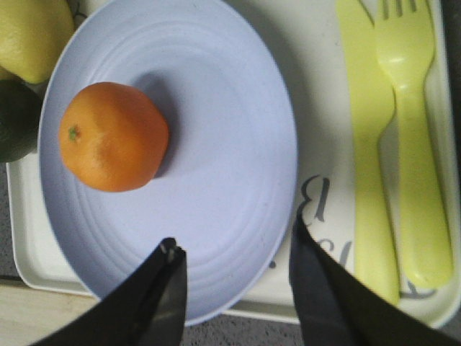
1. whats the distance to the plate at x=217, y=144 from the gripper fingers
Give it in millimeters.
133 mm in a straight line.
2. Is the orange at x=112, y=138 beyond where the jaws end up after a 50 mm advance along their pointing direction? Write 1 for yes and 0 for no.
1
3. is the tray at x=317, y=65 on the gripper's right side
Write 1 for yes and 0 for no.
1
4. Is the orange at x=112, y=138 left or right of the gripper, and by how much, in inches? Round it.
That's 3 in left.
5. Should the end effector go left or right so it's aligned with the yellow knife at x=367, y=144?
Right!
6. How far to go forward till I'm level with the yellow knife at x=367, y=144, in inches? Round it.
3 in from the fingertips.
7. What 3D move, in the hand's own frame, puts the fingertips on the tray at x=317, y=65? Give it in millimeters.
It's 48 mm right, 52 mm up and 116 mm forward in the gripper's frame.
